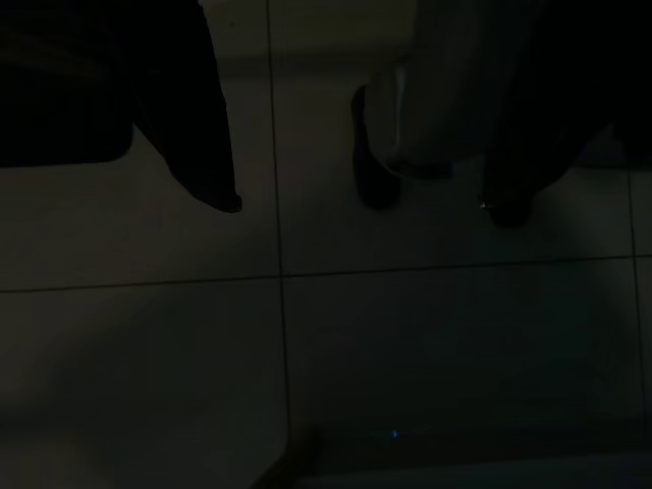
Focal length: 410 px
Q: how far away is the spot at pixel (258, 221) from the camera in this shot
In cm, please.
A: about 61.9 cm
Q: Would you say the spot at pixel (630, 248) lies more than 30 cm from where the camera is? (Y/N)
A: Y
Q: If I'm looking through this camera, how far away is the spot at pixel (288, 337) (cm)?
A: about 61.8 cm
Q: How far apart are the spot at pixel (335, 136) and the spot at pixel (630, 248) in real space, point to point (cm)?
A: about 49.1 cm
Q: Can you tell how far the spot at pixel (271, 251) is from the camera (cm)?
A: about 61.9 cm
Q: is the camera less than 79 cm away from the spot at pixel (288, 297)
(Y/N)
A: Y
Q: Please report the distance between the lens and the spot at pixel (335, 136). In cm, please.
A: about 61.0 cm
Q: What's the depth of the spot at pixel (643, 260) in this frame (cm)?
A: about 62.4 cm
